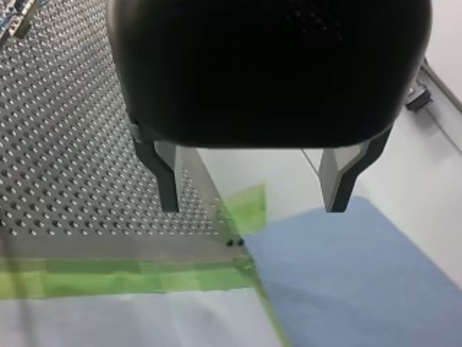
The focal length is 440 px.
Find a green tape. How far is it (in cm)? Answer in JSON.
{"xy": [244, 206], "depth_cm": 74.8}
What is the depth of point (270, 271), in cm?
85.8
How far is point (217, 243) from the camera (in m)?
0.664
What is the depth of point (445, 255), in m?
1.100
